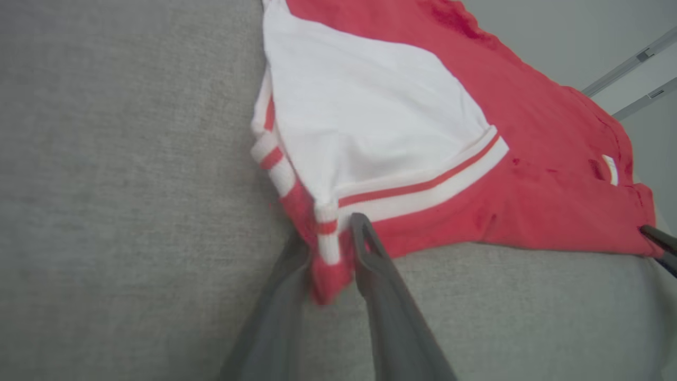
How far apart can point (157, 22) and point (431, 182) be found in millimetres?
130

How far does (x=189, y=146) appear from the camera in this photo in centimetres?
8.6

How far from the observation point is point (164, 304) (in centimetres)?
6.9

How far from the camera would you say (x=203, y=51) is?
4.04 inches

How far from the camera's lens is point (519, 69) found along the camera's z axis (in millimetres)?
275

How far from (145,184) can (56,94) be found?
40 mm

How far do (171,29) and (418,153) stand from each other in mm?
113

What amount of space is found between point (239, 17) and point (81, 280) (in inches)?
4.83

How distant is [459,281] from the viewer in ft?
0.395

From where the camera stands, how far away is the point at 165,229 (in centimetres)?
7.4

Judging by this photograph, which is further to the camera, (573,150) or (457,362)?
(573,150)

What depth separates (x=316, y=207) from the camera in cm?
8.2

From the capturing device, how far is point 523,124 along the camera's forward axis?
20.6 cm

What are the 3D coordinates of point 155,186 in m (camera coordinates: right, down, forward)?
(-0.055, -0.005, 0.077)

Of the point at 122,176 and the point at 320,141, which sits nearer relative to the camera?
the point at 122,176

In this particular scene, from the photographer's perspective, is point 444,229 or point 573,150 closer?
point 444,229

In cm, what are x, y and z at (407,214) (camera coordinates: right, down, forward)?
(2.9, 0.5, 10.8)

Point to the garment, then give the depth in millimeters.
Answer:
(423,105), 132 millimeters
